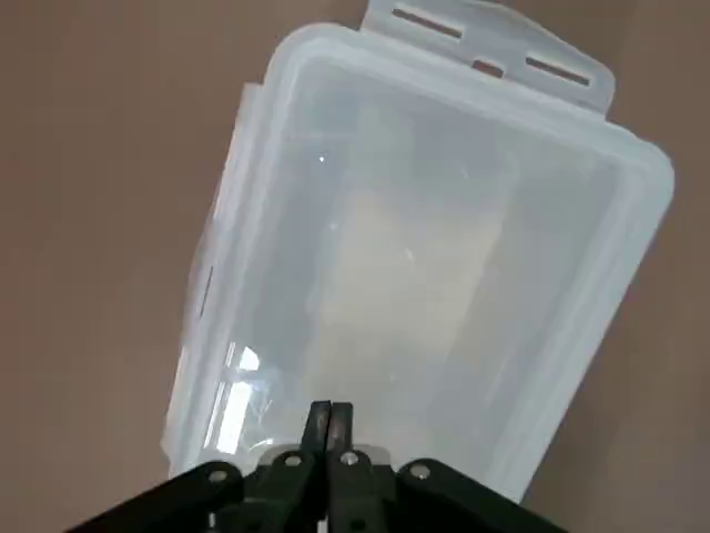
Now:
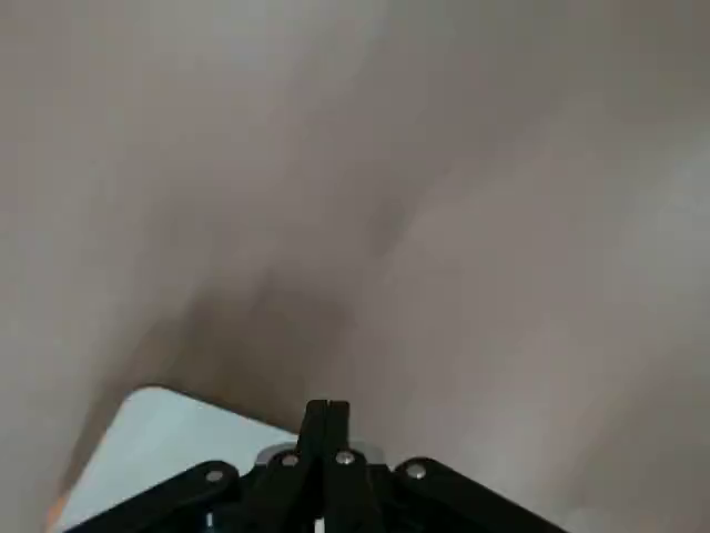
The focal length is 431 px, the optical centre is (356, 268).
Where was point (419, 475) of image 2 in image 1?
on the gripper
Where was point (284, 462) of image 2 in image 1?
on the gripper
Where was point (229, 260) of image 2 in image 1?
out of view
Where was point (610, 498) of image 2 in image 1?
out of view
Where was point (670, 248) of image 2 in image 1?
out of view
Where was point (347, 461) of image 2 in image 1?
on the gripper
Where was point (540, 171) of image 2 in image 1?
out of view
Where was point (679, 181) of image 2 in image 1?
out of view
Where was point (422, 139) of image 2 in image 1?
out of view
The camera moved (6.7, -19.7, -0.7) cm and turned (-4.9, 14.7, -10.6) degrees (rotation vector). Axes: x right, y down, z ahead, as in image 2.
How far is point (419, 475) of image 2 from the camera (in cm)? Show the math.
In image 1: it moves with the camera, so can't triangulate
Depth by eye ≈ 9.9 cm
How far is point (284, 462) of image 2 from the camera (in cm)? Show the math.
In image 1: it moves with the camera, so can't triangulate
Depth by eye ≈ 10.6 cm
